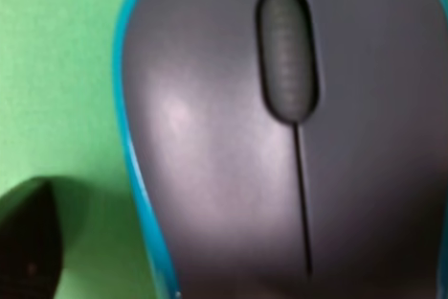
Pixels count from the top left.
What's the left-right and up-down distance between where the gripper is pointing and the mouse @ 290,108?
Answer:
right 0.1 centimetres; up 3.9 centimetres
